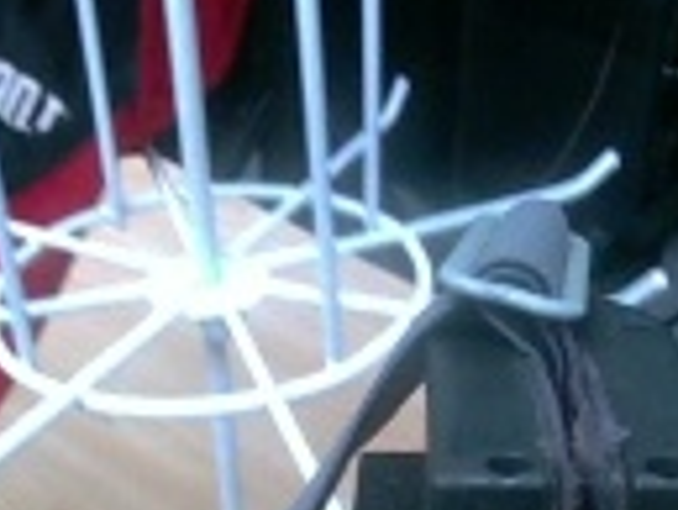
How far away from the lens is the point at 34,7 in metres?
0.392

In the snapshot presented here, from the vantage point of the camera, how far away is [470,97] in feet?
6.105

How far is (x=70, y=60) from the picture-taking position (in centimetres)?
38.4

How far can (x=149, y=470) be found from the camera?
1.694ft

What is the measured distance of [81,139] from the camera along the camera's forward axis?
0.371m

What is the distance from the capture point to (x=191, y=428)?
541 mm

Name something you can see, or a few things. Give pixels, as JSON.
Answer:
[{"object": "rack", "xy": [191, 276]}, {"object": "grey strap", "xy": [507, 249]}]

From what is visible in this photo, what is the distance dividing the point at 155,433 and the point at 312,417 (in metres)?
0.074

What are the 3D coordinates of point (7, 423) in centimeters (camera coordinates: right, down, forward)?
(-15.6, 8.1, 55.1)

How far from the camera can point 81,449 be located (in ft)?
1.738

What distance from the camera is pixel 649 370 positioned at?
0.095 m

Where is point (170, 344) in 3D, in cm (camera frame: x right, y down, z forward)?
(-8.6, 4.7, 60.3)
